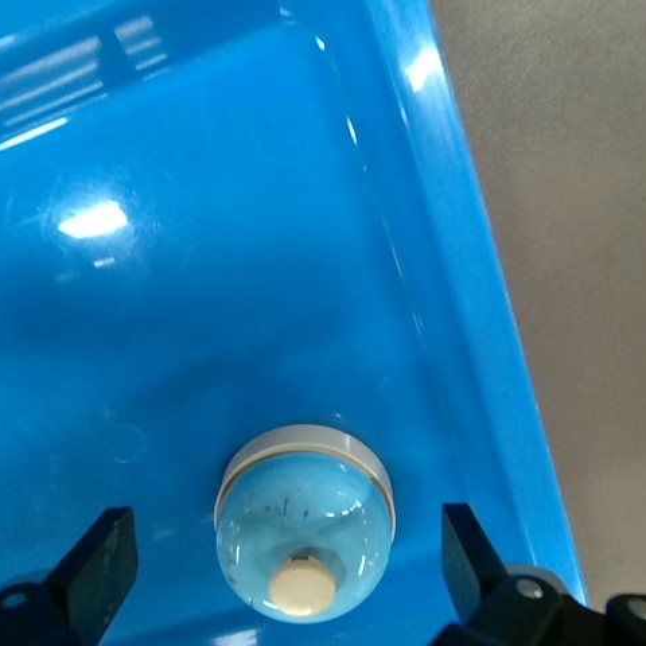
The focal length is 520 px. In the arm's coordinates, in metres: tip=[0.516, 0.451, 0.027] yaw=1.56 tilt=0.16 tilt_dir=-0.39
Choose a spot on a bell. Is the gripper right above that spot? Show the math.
Bell: at (303, 518)
Going straight down, the gripper lands at: (287, 514)
Offset right in the image ≈ 0.006 m
Offset up in the image ≈ 0.003 m
Image right, in the arm's axes = (cos(yaw), sin(yaw)) = (cos(1.56), sin(1.56)) = (0.011, 1.000)
Image up, in the arm's axes = (-sin(yaw), cos(yaw)) = (-1.000, 0.011)
Move = offset right · image right + offset up · image up = 0.006 · (0.011, 1.000) + 0.003 · (-1.000, 0.011) = (-0.003, 0.006) m
Target = tip + move = (0.516, 0.451) + (-0.003, 0.006) = (0.513, 0.457) m
Distance to move = √((-0.003)² + 0.006²) = 0.007 m
Lined up (within 0.02 m)? 0.007 < 0.02, so yes
